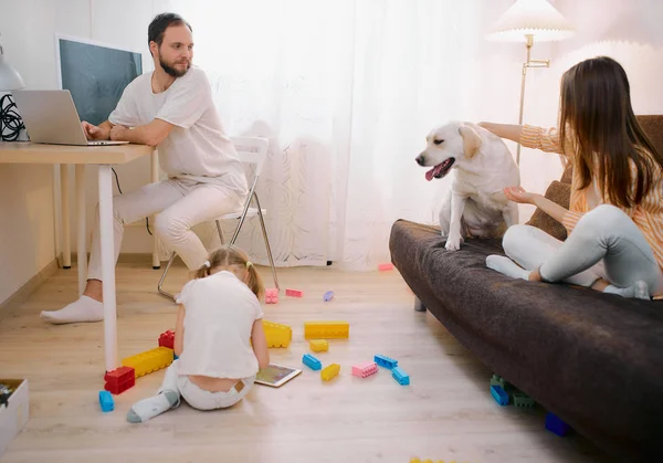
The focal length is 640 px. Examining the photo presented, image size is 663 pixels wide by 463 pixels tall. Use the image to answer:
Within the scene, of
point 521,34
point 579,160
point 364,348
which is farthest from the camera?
point 521,34

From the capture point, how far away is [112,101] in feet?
9.54

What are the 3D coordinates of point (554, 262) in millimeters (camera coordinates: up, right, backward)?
(-88, 637, -1831)

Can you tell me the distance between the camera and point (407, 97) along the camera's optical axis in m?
3.58

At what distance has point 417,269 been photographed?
98.0 inches

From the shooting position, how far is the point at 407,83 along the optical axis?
3.57 meters

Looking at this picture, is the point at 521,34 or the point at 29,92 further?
the point at 521,34

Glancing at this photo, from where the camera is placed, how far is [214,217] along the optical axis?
2811 mm

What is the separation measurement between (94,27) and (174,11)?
0.44 m

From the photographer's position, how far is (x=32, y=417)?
1.80 metres

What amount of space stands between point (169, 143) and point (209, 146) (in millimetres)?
171

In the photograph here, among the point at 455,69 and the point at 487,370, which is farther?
the point at 455,69

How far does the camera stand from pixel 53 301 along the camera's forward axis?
2.90 metres

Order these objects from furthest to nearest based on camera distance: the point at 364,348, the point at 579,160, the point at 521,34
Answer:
the point at 521,34, the point at 364,348, the point at 579,160

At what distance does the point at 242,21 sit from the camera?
340 cm

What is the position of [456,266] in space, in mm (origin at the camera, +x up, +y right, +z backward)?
(-118, 420, -2145)

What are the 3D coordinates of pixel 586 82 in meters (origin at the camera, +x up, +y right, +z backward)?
(0.44, 0.74, -1.87)

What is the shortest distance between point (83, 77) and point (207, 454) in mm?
1809

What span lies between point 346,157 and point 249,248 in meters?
0.75

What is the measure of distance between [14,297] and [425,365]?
1.77 m

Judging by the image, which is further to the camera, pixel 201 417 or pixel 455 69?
pixel 455 69

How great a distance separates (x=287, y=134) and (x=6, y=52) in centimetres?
141

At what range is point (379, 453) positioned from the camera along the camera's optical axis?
1665 millimetres
